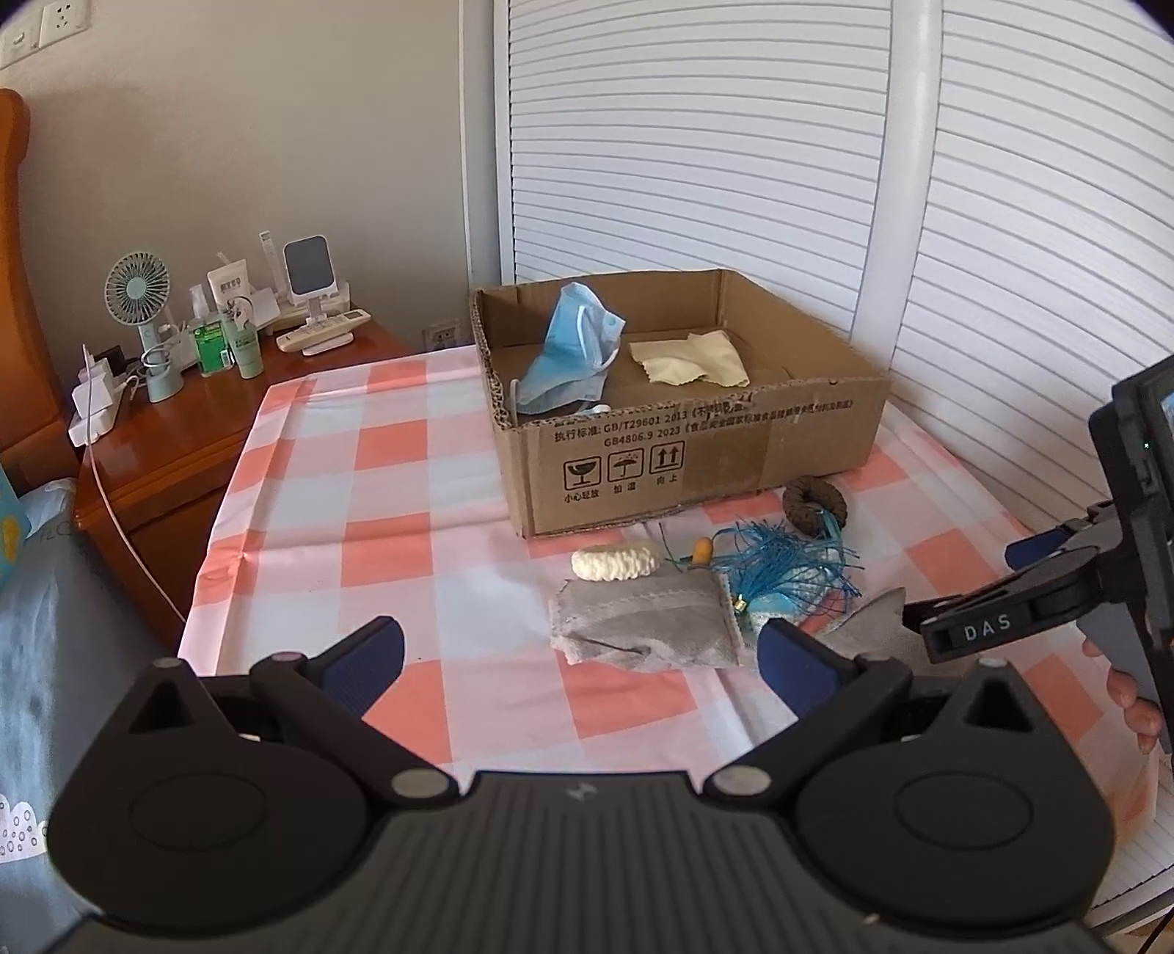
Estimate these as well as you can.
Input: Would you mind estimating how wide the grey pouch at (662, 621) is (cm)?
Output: 4.6 cm.
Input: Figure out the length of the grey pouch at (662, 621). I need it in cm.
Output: 8.8 cm.
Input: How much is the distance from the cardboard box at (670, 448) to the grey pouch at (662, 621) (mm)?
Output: 100 mm.
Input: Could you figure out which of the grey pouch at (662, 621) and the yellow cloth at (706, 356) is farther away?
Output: The yellow cloth.
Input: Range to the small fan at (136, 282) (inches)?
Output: 20.2 in.
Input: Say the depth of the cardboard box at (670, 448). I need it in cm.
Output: 29.9 cm.
